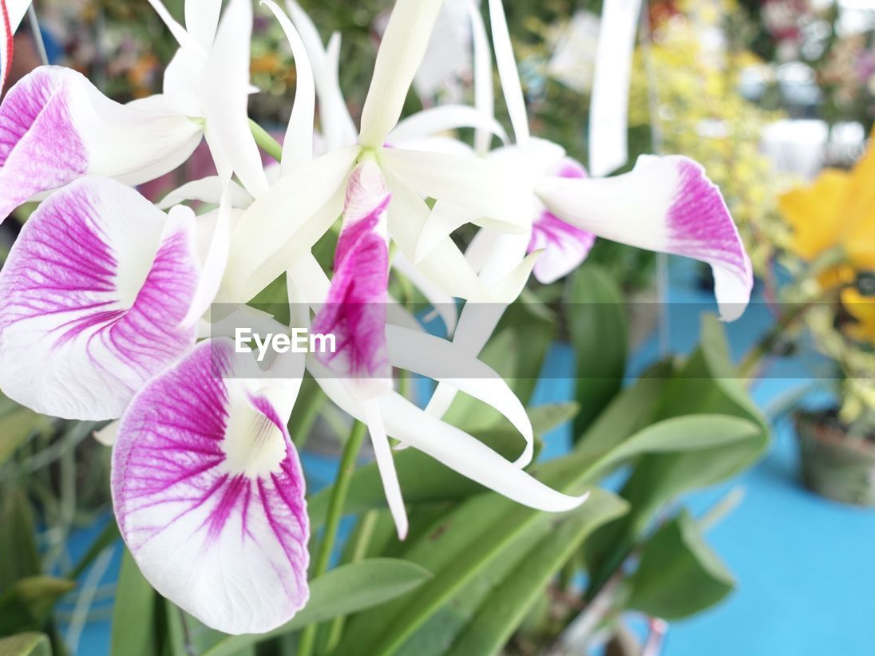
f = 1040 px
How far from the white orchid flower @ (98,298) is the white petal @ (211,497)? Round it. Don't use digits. four centimetres
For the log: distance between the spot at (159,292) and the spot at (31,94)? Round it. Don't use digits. five centimetres
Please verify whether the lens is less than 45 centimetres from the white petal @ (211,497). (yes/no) yes
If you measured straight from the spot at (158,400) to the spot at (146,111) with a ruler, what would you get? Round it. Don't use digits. six centimetres
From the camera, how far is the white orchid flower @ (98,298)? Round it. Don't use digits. nineteen centimetres
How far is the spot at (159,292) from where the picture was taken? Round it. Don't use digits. nineteen centimetres
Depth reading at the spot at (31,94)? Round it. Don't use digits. twenty centimetres
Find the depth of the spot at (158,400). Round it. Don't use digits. nineteen centimetres
